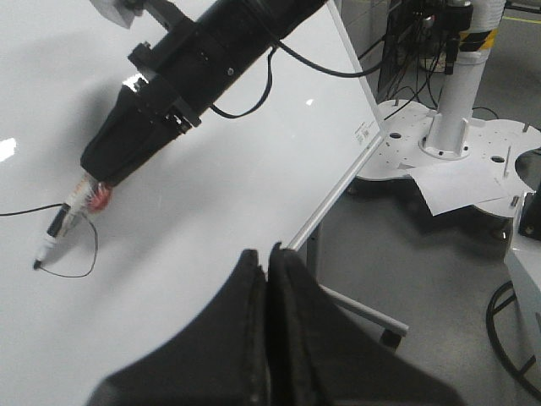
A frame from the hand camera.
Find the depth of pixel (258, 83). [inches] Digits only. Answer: 21.6
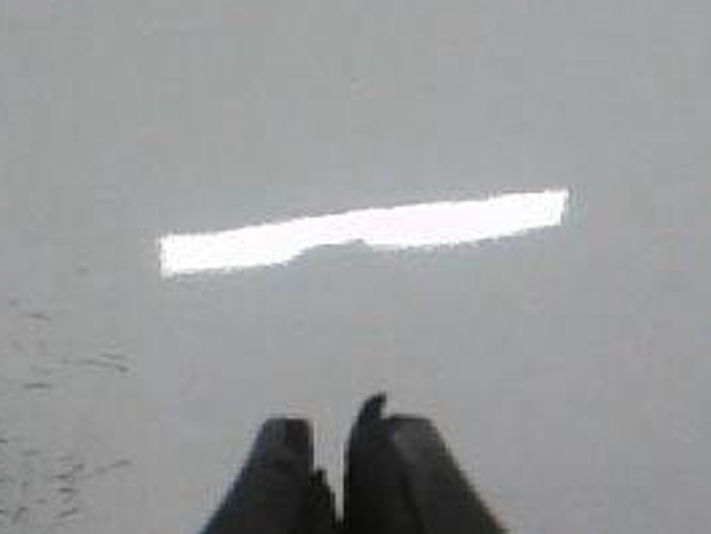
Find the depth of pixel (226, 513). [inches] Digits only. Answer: 3.9
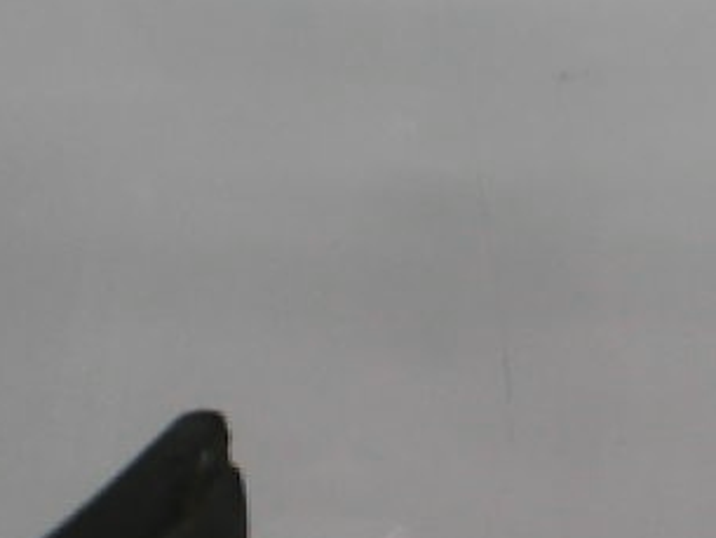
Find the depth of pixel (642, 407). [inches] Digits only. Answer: 14.4
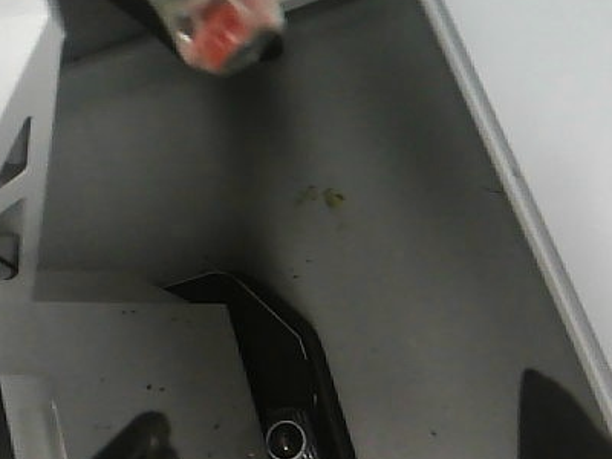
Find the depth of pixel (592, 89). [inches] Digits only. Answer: 16.4
